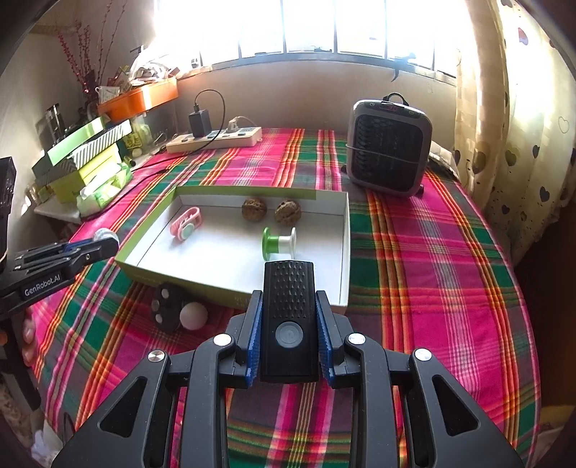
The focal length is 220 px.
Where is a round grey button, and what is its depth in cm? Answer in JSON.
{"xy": [289, 335], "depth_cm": 9.6}
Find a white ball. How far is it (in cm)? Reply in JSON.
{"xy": [193, 315], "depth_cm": 16.4}
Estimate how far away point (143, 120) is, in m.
0.474
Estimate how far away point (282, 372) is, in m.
0.088
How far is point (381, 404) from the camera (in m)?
0.046
